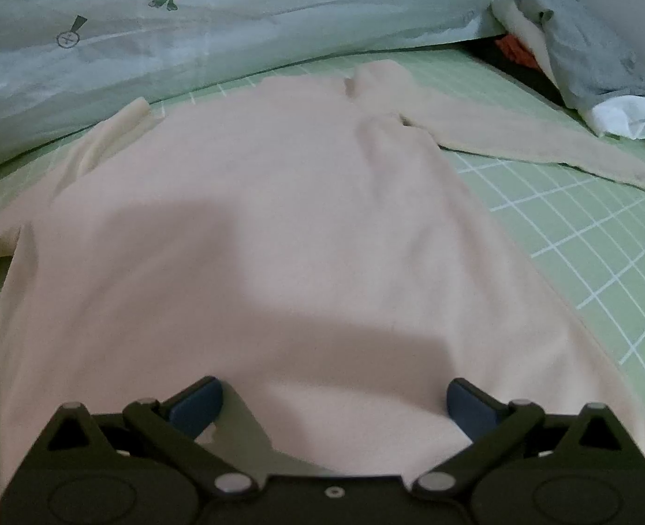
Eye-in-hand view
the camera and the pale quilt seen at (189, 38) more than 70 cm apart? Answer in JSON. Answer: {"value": false}
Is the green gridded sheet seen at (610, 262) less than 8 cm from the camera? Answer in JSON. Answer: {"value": false}
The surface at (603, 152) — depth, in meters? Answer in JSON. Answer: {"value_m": 0.294}
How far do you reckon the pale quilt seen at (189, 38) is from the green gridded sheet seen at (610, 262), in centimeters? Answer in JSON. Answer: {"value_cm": 45.0}
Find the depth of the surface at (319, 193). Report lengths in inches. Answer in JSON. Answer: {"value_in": 8.0}
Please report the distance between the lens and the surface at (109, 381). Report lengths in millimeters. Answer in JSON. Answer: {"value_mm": 123}
